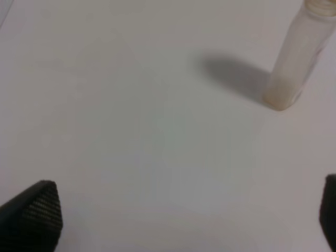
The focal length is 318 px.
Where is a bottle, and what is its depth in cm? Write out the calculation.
Position in the image: (296, 58)
Edges: (283, 42), (317, 61)
Apparent span = sqrt((317 - 283)**2 + (61 - 42)**2) = 39 px
Real span ~ 4.1 cm
Depth = focal length * real span / apparent span = 318 * 4.1 / 39 = 33.4 cm
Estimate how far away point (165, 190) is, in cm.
31.8
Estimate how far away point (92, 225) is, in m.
0.294
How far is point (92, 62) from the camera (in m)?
0.445
